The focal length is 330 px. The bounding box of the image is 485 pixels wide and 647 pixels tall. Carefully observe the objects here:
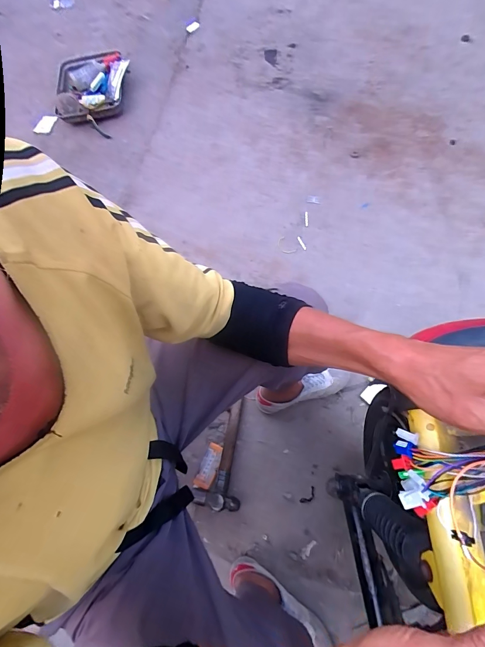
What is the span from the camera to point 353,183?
1.14 m

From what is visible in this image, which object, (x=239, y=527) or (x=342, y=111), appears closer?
(x=239, y=527)

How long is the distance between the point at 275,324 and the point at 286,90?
4.143 feet

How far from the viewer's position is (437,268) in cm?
104.4

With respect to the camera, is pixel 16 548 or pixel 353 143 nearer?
pixel 16 548

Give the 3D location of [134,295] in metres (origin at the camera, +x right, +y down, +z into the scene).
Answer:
(-0.110, -0.028, 0.337)

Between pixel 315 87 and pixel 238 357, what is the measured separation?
1256mm

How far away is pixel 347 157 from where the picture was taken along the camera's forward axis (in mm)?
1180

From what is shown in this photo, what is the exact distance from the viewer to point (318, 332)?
1.162 feet

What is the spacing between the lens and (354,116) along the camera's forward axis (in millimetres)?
1224

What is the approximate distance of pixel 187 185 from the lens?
3.973 ft

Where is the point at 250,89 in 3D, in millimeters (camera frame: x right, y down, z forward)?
(30, -895, 1263)

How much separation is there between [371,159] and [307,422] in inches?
37.30

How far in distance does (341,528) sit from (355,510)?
24.3 cm

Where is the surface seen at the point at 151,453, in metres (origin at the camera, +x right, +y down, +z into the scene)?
(-0.134, 0.192, 0.486)

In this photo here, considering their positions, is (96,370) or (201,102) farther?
(201,102)

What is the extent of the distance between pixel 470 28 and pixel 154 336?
1800 millimetres

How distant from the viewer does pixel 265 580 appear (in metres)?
0.72

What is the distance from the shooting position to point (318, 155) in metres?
1.19

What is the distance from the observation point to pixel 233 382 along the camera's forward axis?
1.683 feet

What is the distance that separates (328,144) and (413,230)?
1.431 ft

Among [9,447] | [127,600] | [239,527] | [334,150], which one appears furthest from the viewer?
[334,150]

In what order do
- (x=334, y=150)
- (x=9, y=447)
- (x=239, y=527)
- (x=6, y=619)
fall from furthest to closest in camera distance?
(x=334, y=150), (x=239, y=527), (x=6, y=619), (x=9, y=447)
